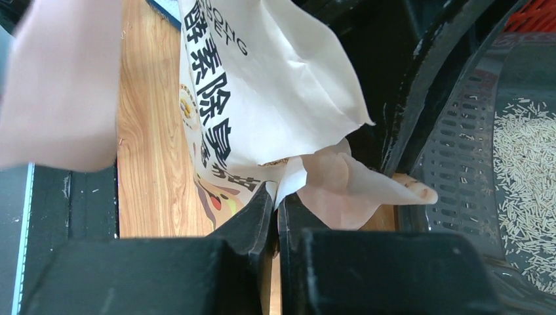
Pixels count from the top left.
**Question:** Which side of the fingers is the bag located at (273,102) on, and how far over? Answer in cm.
**Answer:** right by 0.5 centimetres

**Question:** Sideways adjustment for the litter box located at (512,77)? Answer in cm.
**Answer:** right by 25.7 centimetres

**Question:** How far does the hand have to reach forward to get level with the litter box located at (512,77)? Answer in cm.
**Answer:** approximately 17.3 centimetres

